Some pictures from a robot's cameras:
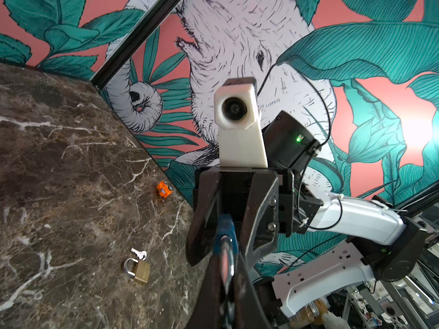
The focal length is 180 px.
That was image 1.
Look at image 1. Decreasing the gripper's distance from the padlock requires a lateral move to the left.
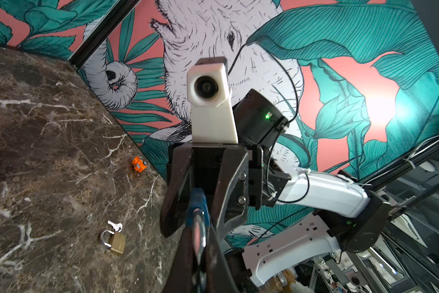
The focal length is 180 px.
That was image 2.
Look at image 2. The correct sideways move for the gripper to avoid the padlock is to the right.
